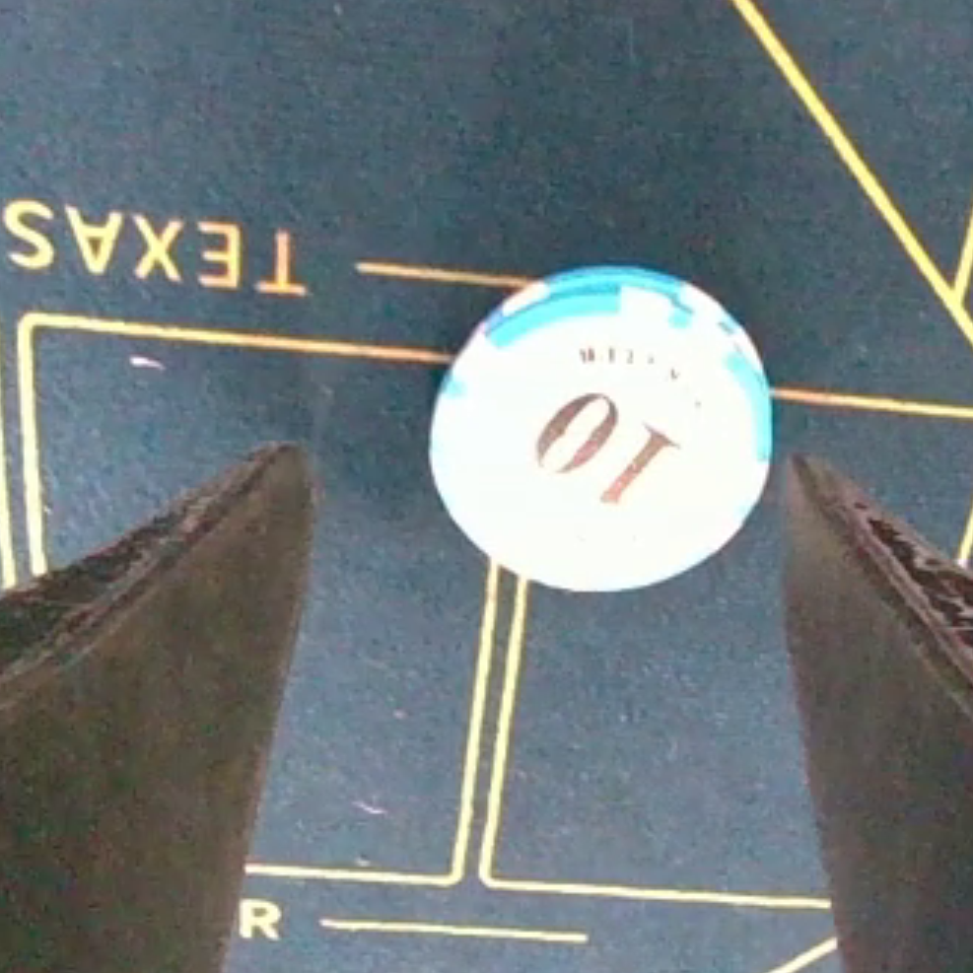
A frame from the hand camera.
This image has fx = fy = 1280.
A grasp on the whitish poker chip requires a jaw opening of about 4.0 centimetres.
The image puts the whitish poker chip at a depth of 15.0 centimetres.
